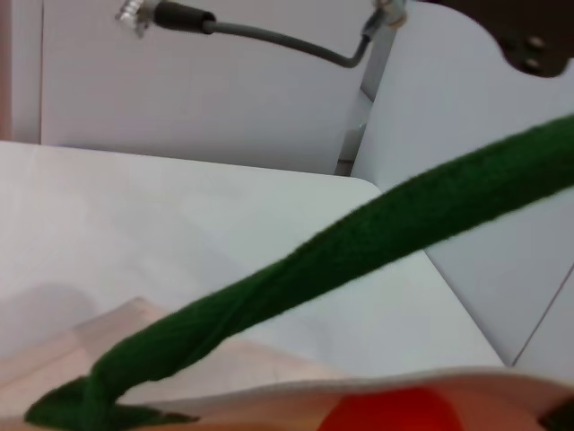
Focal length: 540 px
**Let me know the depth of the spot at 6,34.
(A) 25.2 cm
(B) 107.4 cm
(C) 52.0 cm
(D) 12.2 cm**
(C)

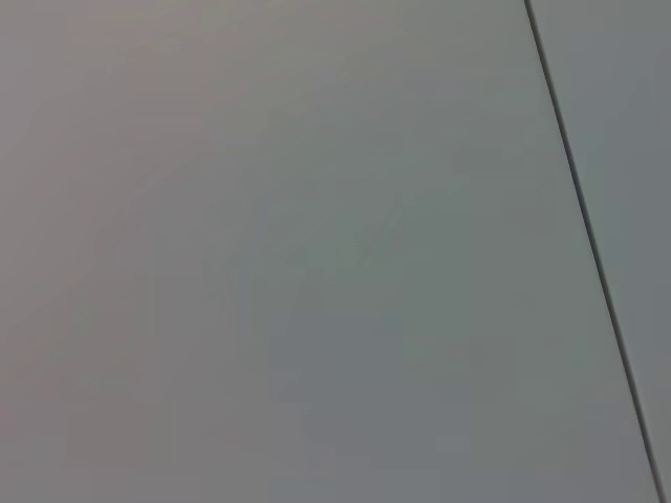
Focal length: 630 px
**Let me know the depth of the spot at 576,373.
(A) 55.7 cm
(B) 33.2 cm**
(B)

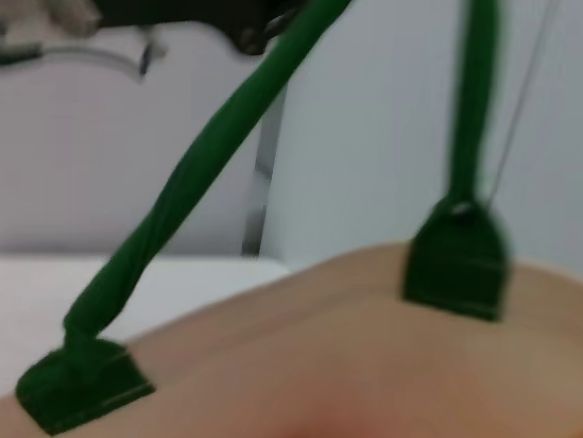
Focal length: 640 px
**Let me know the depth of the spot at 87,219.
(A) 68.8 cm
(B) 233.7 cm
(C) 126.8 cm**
(A)

